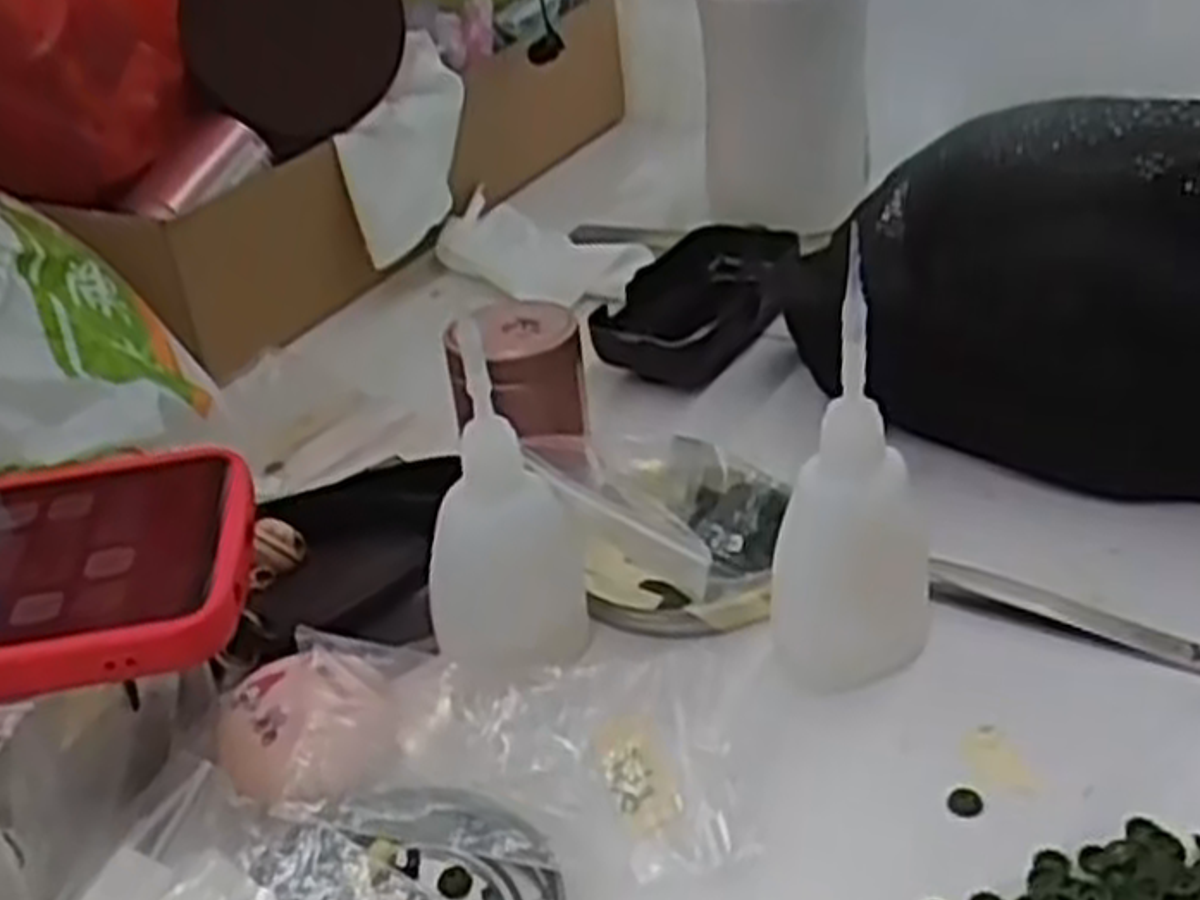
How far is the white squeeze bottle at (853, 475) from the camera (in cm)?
36.7
